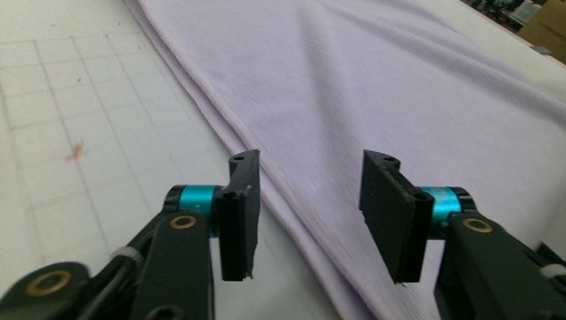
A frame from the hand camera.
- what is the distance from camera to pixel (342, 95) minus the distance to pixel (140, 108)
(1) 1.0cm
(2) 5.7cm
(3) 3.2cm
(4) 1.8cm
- (2) 5.7cm
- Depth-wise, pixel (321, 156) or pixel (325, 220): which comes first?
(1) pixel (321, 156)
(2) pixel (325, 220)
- (2) pixel (325, 220)
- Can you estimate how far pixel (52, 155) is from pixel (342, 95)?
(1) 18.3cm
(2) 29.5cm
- (1) 18.3cm
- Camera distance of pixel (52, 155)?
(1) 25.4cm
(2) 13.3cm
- (2) 13.3cm
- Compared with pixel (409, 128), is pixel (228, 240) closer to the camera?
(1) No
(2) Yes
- (2) Yes
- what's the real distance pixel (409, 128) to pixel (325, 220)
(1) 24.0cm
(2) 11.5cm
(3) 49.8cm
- (2) 11.5cm
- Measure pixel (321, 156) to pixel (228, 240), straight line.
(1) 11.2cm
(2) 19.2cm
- (1) 11.2cm
